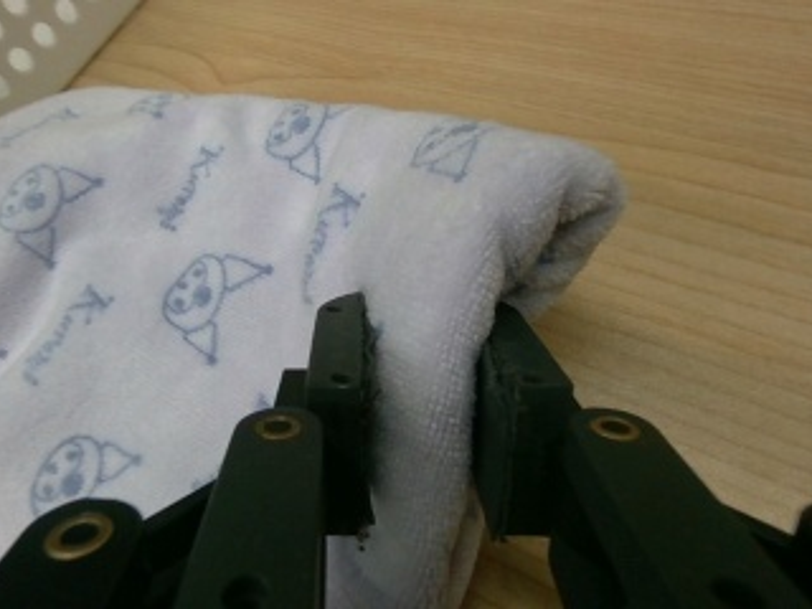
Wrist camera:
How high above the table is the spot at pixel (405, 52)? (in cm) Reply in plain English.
Its height is 0.0 centimeters.
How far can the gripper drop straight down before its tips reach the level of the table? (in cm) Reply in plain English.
The tips are 2.4 centimeters up.
